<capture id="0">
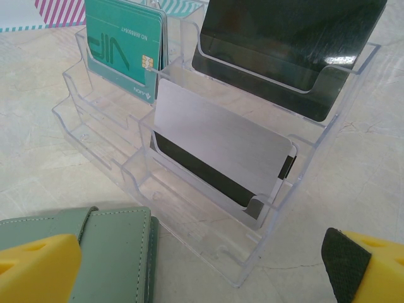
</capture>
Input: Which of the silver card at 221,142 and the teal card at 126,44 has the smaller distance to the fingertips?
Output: The silver card
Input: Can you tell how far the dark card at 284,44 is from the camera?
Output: 4.7 in
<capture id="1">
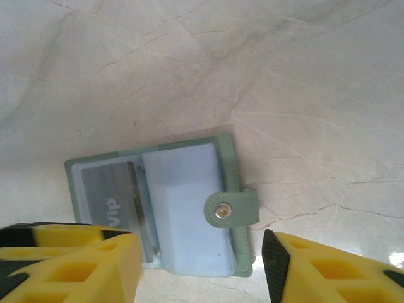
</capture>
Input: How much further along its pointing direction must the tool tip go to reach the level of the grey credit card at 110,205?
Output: 3.9 in
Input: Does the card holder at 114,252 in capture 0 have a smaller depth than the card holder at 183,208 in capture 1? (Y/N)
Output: Y
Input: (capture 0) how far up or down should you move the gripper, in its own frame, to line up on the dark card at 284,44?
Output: 2.6 in up
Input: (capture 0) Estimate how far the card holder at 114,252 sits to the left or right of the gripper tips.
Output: 1.9 in left
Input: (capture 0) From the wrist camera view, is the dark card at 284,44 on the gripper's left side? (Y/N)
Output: N
